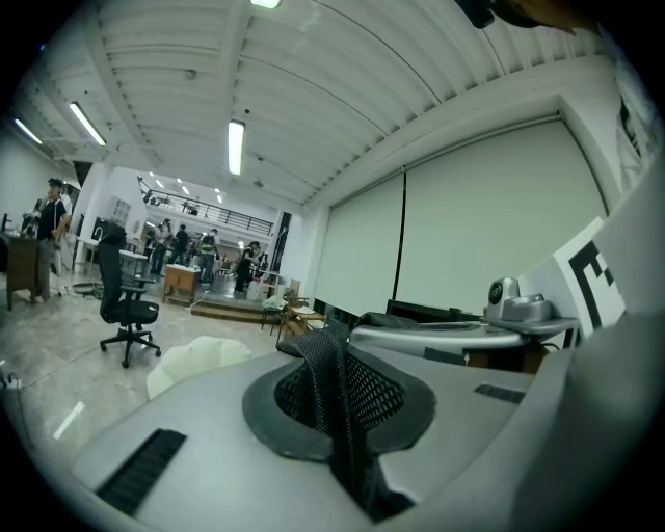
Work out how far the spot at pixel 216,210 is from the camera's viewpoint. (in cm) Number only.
522.9
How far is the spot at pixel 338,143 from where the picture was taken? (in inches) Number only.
69.6
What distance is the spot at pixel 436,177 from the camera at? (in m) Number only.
1.238
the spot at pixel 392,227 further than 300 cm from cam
No
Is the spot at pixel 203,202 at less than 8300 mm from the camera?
Yes
